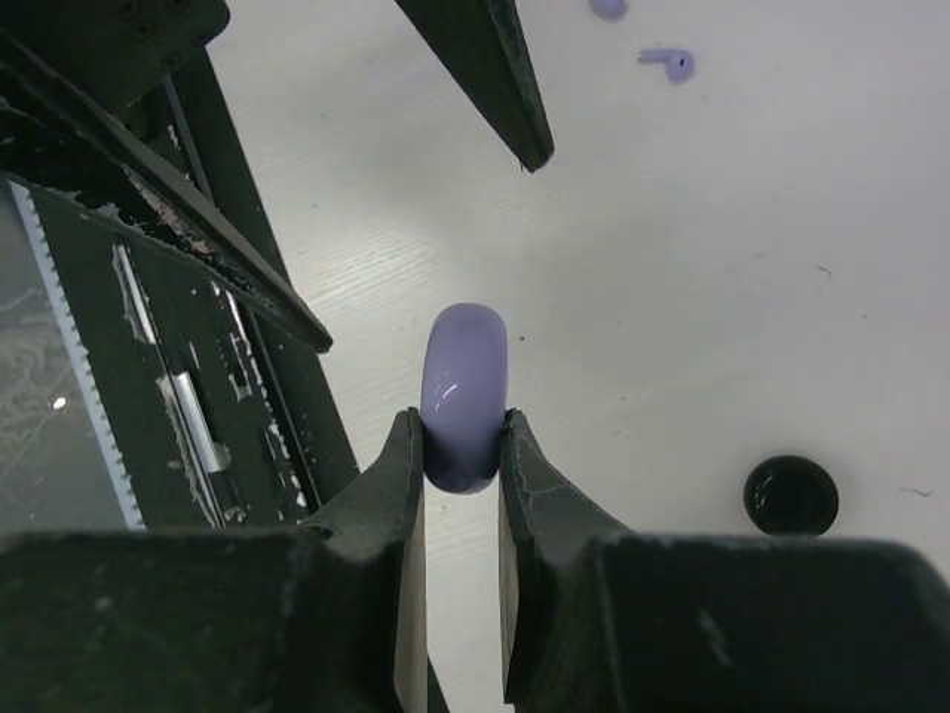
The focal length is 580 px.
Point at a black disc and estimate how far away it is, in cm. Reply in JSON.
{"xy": [790, 490], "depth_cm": 32.0}
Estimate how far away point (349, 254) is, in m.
0.37
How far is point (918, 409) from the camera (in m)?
0.33
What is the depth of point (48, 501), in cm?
39.9
